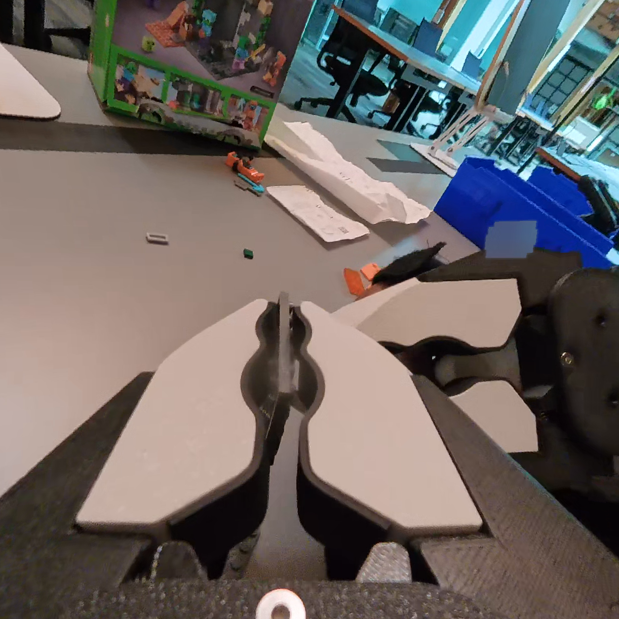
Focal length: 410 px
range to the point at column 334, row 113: 332.6 centimetres.
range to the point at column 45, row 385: 19.0 centimetres.
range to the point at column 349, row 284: 39.9 centimetres.
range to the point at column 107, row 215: 30.5 centimetres.
